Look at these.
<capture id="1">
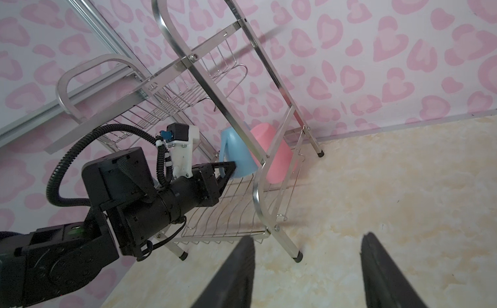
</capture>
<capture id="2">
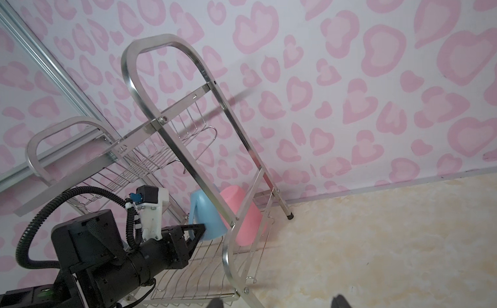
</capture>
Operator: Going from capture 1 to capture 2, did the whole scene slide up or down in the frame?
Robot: Down.
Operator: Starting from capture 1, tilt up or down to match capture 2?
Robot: Up.
